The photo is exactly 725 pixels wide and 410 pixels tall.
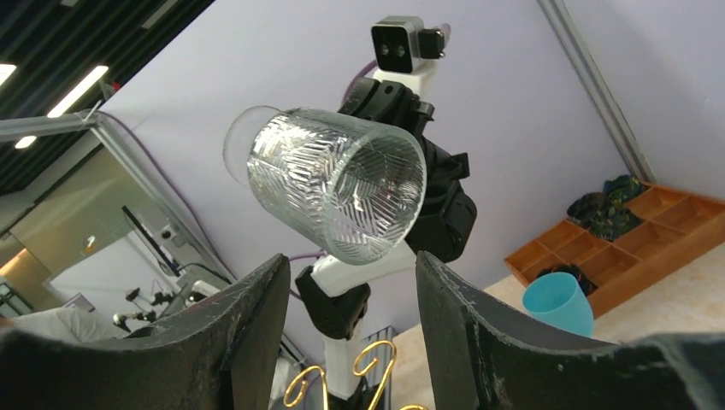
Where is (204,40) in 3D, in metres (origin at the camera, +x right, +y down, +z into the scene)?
(-0.370, -0.391, 0.858)

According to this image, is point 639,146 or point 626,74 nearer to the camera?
point 626,74

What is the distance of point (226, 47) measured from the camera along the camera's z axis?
85.7 centimetres

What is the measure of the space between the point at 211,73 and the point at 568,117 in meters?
0.833

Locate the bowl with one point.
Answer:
(338,184)

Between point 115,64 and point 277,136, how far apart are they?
369.6cm

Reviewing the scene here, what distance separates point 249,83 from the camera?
87.7cm

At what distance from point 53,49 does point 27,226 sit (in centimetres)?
246.1

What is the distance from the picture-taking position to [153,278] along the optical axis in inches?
141.05

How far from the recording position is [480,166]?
0.879 m

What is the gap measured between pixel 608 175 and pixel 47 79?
3.550 meters

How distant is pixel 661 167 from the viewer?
2.524 feet

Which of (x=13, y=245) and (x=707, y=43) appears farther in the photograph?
(x=13, y=245)

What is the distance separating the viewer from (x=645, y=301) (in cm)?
62.5

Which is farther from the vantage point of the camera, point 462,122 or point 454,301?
point 462,122

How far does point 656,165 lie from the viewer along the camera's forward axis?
30.81 inches

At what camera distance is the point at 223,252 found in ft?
3.395

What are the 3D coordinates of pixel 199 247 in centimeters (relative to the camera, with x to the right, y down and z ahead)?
(-44.6, 10.9, 100.7)
